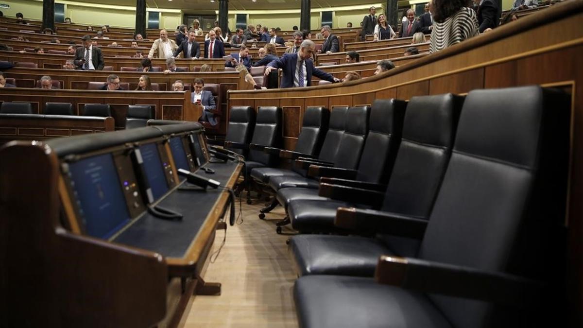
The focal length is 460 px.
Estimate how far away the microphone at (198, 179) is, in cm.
133.5
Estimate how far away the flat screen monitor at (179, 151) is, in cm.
165.8
